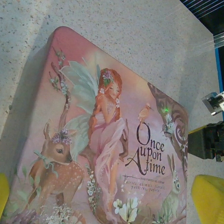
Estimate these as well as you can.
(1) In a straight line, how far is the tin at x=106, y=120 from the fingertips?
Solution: About 0.096 m.
